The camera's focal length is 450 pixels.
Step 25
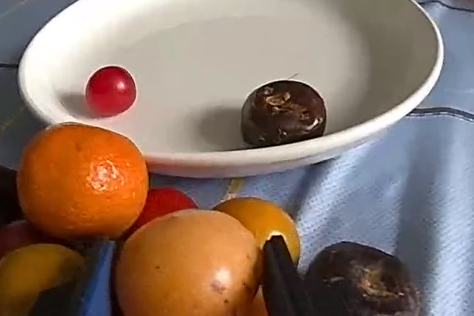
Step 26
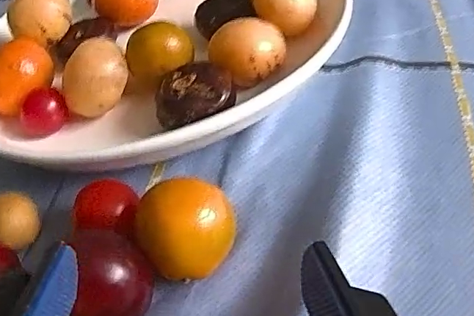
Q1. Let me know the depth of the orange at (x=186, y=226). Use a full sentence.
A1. Looking through the camera, the orange at (x=186, y=226) is about 156 millimetres away.

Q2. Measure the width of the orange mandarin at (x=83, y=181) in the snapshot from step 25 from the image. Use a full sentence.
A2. The width across the orange mandarin at (x=83, y=181) in the snapshot from step 25 works out to 45 millimetres.

